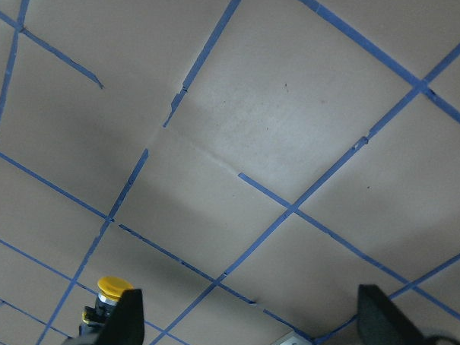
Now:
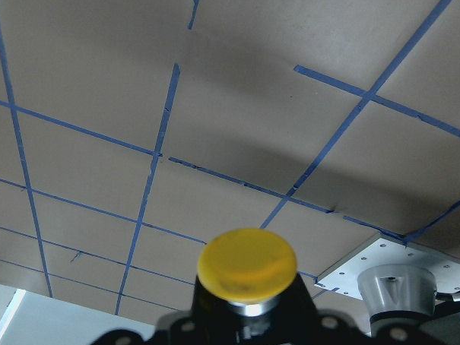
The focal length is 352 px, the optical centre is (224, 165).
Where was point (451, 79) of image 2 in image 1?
[353, 209]
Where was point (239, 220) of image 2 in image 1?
[169, 297]
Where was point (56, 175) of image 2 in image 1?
[7, 219]
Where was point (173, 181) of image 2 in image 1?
[117, 247]
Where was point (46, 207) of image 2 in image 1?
out of view
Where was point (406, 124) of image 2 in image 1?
[319, 237]
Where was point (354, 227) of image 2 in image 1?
[271, 322]
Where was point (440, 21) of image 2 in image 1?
[346, 166]
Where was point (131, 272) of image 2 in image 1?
[49, 334]
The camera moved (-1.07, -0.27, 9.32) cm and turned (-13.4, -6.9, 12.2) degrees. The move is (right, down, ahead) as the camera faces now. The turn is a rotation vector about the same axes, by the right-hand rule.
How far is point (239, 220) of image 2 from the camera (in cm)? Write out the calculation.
Same point in image 1: (169, 297)
Lens distortion: small
Without the rotation = (169, 297) rotated by (13.4, 6.9, -12.2) degrees = (232, 213)
Shift in x = 232 - 239 = -7 px, too small to triangulate
Estimated depth ≈ 70.2 cm
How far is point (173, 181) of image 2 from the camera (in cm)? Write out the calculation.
Same point in image 1: (117, 247)
Lens distortion: small
Without the rotation = (117, 247) rotated by (13.4, 6.9, -12.2) degrees = (174, 178)
Shift in y = 178 - 181 = -3 px, too small to triangulate
Estimated depth ≈ 64.3 cm
